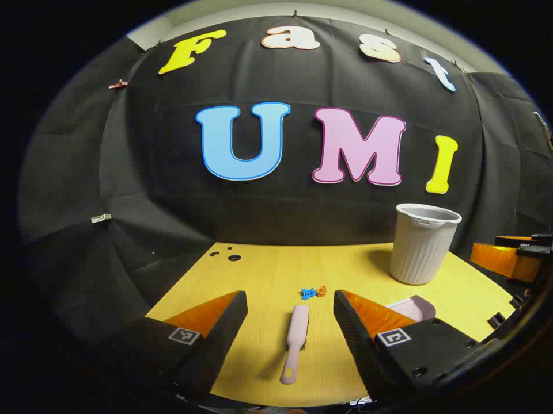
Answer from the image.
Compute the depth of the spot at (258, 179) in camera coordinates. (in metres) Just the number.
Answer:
0.637
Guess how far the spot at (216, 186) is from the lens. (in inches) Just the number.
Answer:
25.6
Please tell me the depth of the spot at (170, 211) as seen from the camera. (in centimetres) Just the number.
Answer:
68.2
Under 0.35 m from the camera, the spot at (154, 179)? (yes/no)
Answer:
No
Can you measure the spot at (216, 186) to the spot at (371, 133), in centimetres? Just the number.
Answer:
59.8
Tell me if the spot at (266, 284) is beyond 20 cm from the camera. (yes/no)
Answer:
Yes
